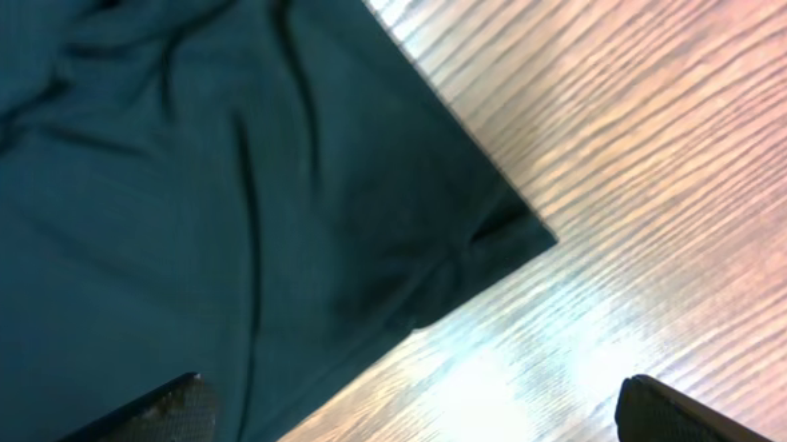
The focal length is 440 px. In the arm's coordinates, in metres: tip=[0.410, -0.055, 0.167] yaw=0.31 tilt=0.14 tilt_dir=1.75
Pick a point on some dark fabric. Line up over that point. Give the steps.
Dark fabric: at (255, 211)
Spot straight below the gripper: (410, 215)
Gap right in the image ≈ -0.093 m
Gap up in the image ≈ 0.002 m
Image right, in the arm's axes = (cos(yaw), sin(yaw)) = (cos(0.31), sin(0.31)) = (0.952, 0.305)
Image up, in the arm's axes = (-sin(yaw), cos(yaw)) = (-0.305, 0.952)
Move = gap right · image right + gap up · image up = -0.093 · (0.952, 0.305) + 0.002 · (-0.305, 0.952) = (-0.089, -0.026) m
New position = tip + move = (0.410, -0.055) + (-0.089, -0.026) = (0.321, -0.081) m
Distance to move = √((-0.089)² + (-0.026)²) = 0.093 m
Lined up before moving (within 0.02 m)? 0.093 ≥ 0.02, so no
